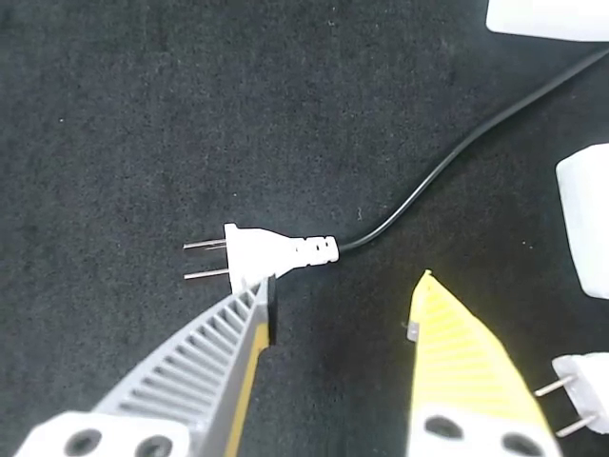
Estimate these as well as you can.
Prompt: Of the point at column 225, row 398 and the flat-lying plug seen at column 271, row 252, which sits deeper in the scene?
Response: the flat-lying plug seen at column 271, row 252

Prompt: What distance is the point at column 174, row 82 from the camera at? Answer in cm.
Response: 16.9 cm

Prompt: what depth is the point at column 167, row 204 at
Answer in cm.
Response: 16.3 cm

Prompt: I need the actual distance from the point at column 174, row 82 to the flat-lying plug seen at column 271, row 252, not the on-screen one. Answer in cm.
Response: 7.8 cm

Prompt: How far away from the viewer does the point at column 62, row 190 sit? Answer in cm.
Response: 16.6 cm

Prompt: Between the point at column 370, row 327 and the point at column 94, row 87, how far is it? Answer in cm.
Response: 14.0 cm

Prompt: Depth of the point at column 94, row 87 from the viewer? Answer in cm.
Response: 17.1 cm

